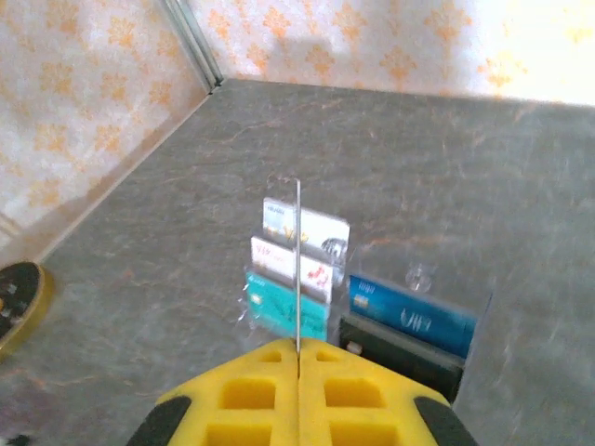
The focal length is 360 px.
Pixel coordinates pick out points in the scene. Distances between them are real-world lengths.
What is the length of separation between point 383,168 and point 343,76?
23.3cm

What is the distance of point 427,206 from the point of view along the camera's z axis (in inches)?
16.18

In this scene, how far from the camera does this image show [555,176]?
38.8 cm

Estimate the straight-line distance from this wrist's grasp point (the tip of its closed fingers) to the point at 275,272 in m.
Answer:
0.235

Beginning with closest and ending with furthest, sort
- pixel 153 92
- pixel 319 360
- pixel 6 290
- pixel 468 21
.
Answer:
pixel 319 360
pixel 468 21
pixel 6 290
pixel 153 92

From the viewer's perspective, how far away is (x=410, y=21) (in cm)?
48.5

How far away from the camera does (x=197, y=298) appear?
0.421m

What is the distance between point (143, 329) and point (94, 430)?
0.105 m

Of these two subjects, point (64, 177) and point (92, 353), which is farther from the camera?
point (64, 177)

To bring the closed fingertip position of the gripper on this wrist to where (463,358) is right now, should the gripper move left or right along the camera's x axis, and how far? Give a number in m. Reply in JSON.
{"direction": "right", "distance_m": 0.108}

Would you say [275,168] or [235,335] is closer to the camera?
[235,335]

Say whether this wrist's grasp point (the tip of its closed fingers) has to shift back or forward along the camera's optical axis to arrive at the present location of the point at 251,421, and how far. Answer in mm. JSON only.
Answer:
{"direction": "back", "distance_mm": 36}

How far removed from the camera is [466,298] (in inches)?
13.18

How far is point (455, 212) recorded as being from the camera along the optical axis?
39.6cm

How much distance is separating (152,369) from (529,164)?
1.540 ft

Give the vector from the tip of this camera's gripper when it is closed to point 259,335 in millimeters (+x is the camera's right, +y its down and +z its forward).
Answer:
(-42, 82, 274)

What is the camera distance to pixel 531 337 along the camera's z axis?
0.299 meters

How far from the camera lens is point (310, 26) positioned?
578 mm

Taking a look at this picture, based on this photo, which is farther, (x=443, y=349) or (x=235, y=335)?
(x=235, y=335)

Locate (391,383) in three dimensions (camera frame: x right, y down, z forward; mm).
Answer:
(17, 31, 68)

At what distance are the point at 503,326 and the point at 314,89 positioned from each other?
477 mm

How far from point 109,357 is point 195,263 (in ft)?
0.458

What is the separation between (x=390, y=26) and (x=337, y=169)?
8.56 inches

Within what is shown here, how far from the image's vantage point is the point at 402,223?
1.333ft

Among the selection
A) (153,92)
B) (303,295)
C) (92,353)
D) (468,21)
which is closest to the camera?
(303,295)

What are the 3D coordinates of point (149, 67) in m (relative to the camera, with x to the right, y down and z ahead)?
(-0.293, -0.294, 0.694)

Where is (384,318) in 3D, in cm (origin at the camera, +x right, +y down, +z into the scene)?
(6.3, 7.4, 27.4)
